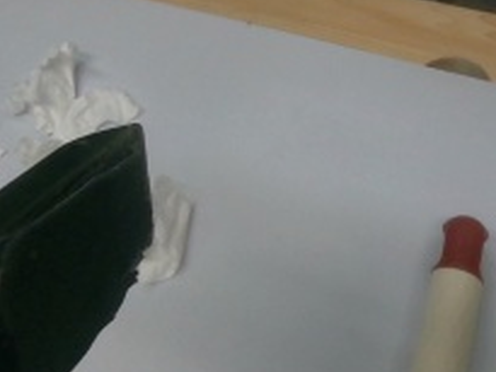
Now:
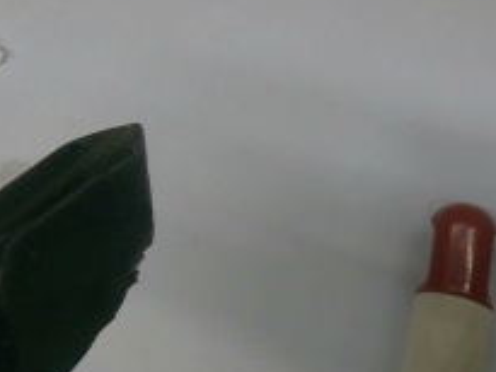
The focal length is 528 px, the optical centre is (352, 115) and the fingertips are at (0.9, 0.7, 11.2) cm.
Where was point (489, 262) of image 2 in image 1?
[482, 254]
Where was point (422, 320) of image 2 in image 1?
[436, 287]
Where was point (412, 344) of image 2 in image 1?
[429, 301]
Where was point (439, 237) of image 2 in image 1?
[448, 236]
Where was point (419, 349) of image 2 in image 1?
[434, 302]
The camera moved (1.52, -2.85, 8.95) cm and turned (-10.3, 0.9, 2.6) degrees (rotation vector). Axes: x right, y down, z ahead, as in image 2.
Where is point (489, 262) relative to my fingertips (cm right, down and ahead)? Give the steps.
Match in image 1: (482, 254)
Lens distortion: small
Without the rotation = (482, 254) rotated by (10.3, -0.9, -2.6) degrees = (473, 150)
Parallax in y = 150 − 262 = -112 px
Pixels from centre = 150 − 115 = 35 px
Depth = (focal length × move down − pixels from centre × move ahead) / parallax = (528 × (-2.85) − 35 × 8.95) / (-112) = (-1504.8 − 313.25) / (-112) = -1818.05 / (-112) = 16.2 cm
Right of the camera = (x − centre x) × depth / focal length = (489 − 352) × 16.2 / 528 = 4.2 cm
Down from the camera = (y − centre y) × depth / focal length = (262 − 115) × 16.2 / 528 = 4.5 cm
Offset = (right, down, depth) − fingertips = (4.2, 4.5, 16.2) − (0.9, 0.7, 11.2) = (3.3, 3.8, 5.0) cm
Between the fingers? no
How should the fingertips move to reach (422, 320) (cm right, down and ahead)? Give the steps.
Match in image 1: (436, 287)
Lens distortion: small
Without the rotation = (436, 287) rotated by (10.3, -0.9, -2.6) degrees = (430, 183)
Parallax in y = 183 − 320 = -137 px
Pixels from centre = 183 − 115 = 68 px
Depth = (focal length × move down − pixels from centre × move ahead) / parallax = (528 × (-2.85) − 68 × 8.95) / (-137) = (-1504.8 − 608.6) / (-137) = -2113.4 / (-137) = 15.4 cm
Right of the camera = (x − centre x) × depth / focal length = (422 − 352) × 15.4 / 528 = 2.0 cm
Down from the camera = (y − centre y) × depth / focal length = (320 − 115) × 15.4 / 528 = 6.0 cm
Offset = (right, down, depth) − fingertips = (2.0, 6.0, 15.4) − (0.9, 0.7, 11.2) = (1.1, 5.3, 4.2) cm
Between the fingers? no
